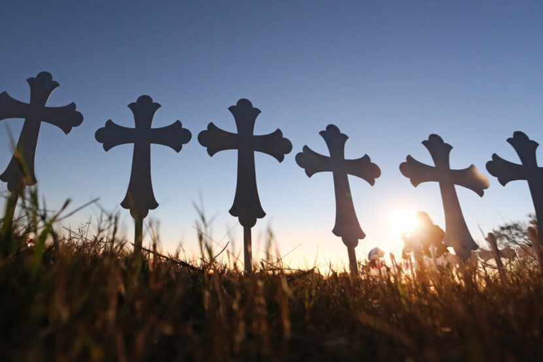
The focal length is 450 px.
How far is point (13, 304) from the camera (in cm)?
81.3
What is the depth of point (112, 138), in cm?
197.3
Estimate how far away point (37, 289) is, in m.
0.825
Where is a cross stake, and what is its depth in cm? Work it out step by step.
Location: (245, 164)
Endpoints: (241, 99), (252, 271)
Apparent span = √((252 − 241)² + (271 − 99)²) = 172 px
Actual span ≈ 77.0 cm
Distance = focal length × actual span ÷ apparent span = 450 × 77.0 ÷ 172 = 201.5 cm
